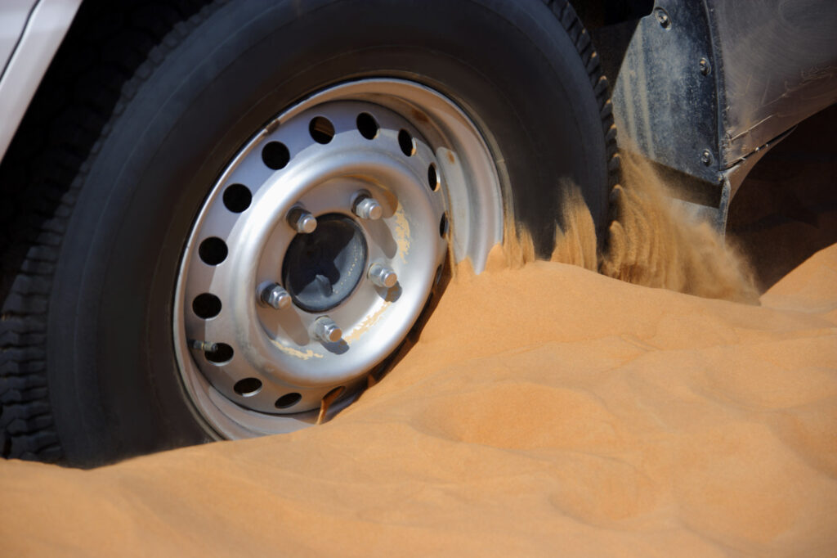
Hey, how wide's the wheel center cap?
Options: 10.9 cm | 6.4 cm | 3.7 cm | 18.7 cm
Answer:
10.9 cm
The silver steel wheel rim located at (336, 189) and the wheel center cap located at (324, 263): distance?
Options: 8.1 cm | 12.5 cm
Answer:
8.1 cm
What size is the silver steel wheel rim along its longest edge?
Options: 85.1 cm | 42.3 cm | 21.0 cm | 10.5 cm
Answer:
42.3 cm
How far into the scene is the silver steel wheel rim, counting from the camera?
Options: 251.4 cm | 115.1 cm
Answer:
115.1 cm
